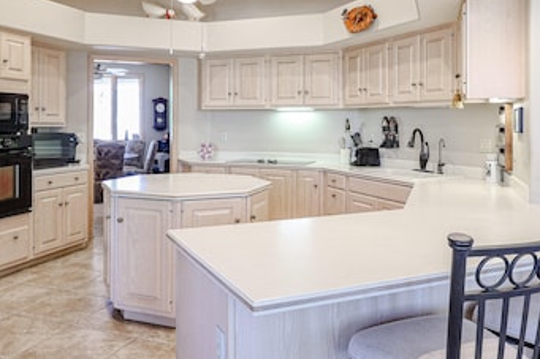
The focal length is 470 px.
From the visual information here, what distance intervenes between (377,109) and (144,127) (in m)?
6.32

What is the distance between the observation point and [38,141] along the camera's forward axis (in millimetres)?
4567

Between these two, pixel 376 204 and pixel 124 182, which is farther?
pixel 376 204

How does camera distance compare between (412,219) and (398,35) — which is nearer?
(412,219)

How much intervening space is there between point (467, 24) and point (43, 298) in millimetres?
3659

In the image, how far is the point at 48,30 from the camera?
13.6 ft

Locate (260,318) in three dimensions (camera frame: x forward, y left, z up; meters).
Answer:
(1.51, 0.03, -0.43)

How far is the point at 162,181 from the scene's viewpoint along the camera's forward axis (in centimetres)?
357

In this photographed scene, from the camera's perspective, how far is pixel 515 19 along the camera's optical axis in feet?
9.39

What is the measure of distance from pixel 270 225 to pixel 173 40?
11.6ft

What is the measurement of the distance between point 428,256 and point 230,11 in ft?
15.5

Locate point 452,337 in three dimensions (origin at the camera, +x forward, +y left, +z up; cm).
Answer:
(121, -44, -38)

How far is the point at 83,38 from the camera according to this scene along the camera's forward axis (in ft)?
14.8

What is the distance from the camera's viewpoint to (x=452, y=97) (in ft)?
11.9

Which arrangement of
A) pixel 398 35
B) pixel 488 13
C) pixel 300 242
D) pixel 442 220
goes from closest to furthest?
1. pixel 300 242
2. pixel 442 220
3. pixel 488 13
4. pixel 398 35

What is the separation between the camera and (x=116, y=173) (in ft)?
28.0

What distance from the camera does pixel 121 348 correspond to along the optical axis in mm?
2939

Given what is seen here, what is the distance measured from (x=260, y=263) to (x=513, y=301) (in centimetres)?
102

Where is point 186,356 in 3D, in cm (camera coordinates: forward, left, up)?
(184, 32, -66)

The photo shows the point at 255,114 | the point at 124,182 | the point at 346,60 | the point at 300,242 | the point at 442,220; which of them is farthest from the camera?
the point at 255,114

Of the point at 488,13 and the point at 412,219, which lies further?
the point at 488,13

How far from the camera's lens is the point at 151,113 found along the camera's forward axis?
1005 cm

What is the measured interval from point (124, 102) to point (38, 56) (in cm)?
578
